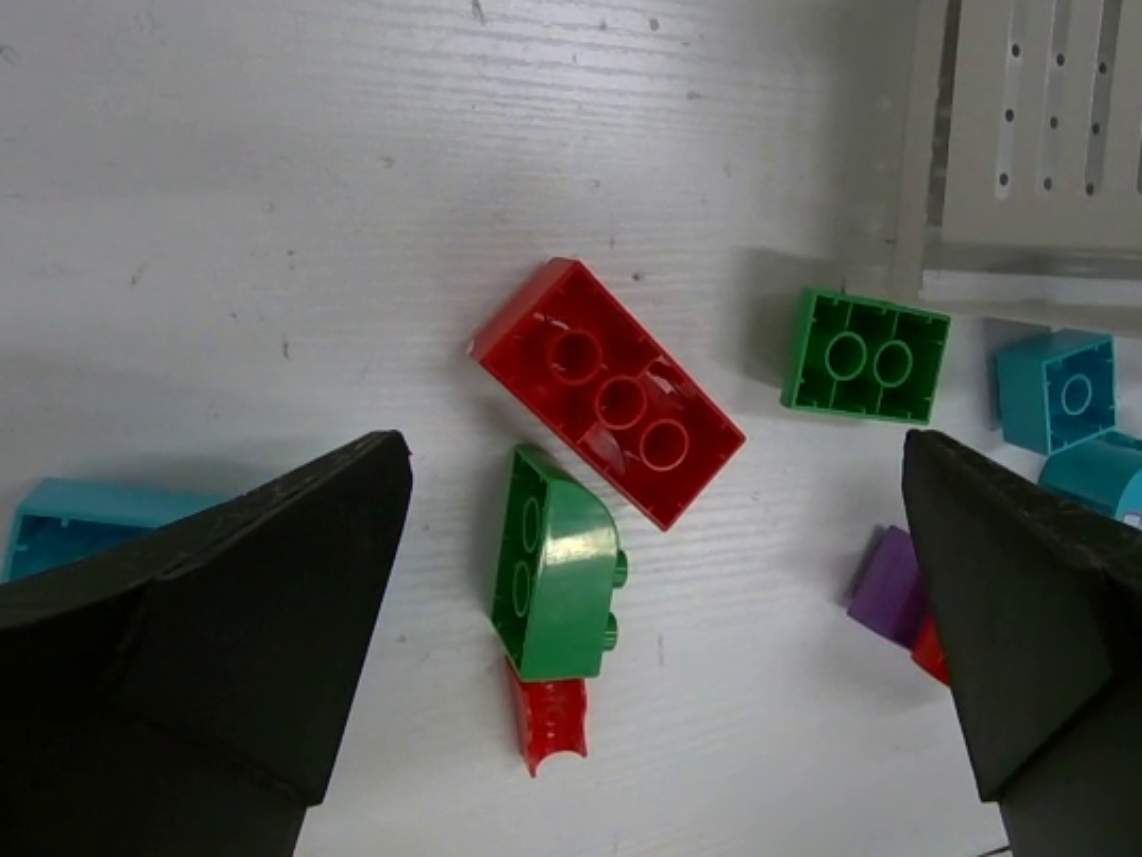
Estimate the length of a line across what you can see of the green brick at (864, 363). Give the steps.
Physical size ≈ 3.2 cm
Opposite edges: (854, 416), (877, 301)
Apparent size = √((877 − 854)² + (416 − 301)²) = 117 px
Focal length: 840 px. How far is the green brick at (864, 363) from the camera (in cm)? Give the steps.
Distance from the camera = focal length × physical size ÷ apparent size = 840 × 3.2 ÷ 117 = 23.0 cm
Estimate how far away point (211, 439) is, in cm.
18.0
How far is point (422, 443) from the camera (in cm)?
20.0
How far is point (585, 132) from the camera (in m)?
0.205
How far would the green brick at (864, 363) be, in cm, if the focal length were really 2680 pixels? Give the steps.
Distance from the camera = focal length × physical size ÷ apparent size = 2680 × 3.2 ÷ 117 = 73.3 cm
